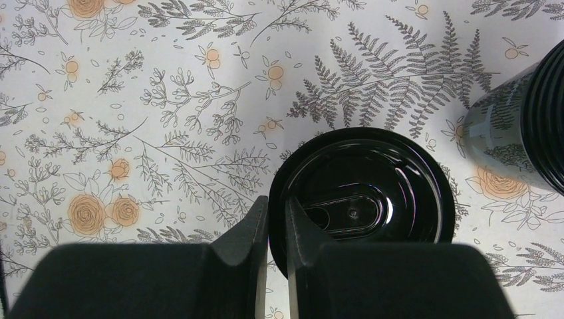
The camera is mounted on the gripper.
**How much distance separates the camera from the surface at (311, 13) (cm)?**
23.4cm

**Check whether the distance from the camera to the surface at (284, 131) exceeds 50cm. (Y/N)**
N

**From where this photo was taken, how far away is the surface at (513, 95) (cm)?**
14.4cm

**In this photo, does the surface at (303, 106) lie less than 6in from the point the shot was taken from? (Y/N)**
N

